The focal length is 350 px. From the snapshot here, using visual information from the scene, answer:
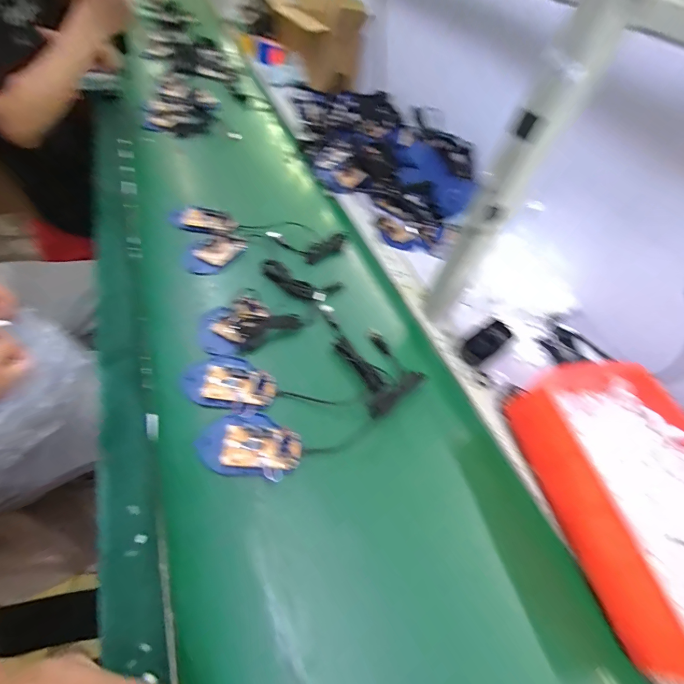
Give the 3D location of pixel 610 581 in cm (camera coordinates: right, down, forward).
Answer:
(26.1, 23.3, 34.0)

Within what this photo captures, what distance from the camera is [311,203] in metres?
1.258

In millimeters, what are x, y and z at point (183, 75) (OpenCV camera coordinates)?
(-446, -750, 986)

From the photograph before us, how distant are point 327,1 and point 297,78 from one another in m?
0.193

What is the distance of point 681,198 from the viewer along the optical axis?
0.564 meters

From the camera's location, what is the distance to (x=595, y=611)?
354mm

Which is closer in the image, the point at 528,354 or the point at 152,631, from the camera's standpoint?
the point at 152,631

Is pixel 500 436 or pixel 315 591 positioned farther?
pixel 500 436

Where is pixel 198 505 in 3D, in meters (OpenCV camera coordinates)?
(-0.146, 0.166, 0.355)

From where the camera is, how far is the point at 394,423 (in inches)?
17.45

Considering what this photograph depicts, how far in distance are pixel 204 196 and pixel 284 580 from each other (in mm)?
989

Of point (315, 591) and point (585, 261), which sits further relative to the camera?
point (585, 261)

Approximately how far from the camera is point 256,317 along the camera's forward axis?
1.620 feet

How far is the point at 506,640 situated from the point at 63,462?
1.969ft

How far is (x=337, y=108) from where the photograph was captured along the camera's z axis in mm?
929

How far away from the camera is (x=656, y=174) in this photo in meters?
0.566

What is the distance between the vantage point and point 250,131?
2.959ft

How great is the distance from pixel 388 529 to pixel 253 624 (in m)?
0.166

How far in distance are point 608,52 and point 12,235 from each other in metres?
2.146

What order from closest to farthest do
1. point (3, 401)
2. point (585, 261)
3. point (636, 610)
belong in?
point (636, 610), point (3, 401), point (585, 261)

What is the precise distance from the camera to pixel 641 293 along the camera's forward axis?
63.7 centimetres

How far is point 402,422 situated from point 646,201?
22.37 inches

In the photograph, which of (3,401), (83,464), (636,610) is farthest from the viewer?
(83,464)
